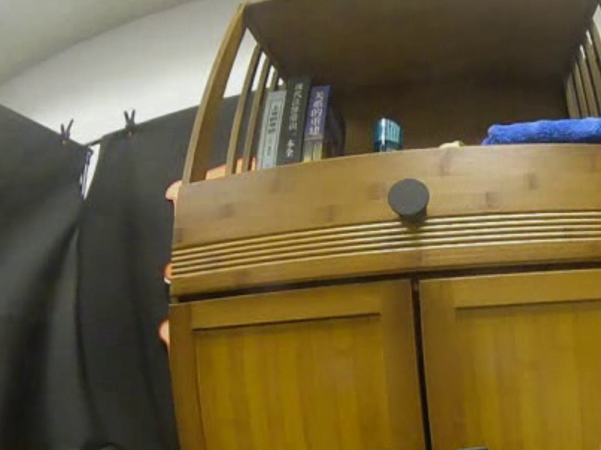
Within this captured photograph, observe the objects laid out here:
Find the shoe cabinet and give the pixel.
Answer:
[433,394]

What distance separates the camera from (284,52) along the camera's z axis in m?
0.91

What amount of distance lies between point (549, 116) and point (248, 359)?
842mm

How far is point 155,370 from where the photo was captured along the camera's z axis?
3.959ft

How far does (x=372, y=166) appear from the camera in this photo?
21.50 inches

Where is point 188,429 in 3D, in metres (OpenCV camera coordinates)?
(-0.148, 0.248, 0.505)

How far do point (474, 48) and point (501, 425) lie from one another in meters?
0.81

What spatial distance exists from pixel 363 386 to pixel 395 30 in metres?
0.72

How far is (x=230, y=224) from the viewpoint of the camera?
0.57 metres

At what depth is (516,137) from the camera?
0.55m

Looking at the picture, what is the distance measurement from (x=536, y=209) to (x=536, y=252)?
5.7 cm

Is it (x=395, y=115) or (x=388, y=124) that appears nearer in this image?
(x=388, y=124)

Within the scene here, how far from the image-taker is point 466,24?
31.56 inches

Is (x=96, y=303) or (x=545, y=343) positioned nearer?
(x=545, y=343)

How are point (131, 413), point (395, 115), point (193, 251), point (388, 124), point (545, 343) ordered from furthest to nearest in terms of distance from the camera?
point (131, 413), point (395, 115), point (388, 124), point (193, 251), point (545, 343)

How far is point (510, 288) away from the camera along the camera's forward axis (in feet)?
1.45

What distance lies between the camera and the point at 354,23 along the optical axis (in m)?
0.82

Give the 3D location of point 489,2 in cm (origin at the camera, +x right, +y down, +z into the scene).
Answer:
(27.0, -47.1, 73.1)
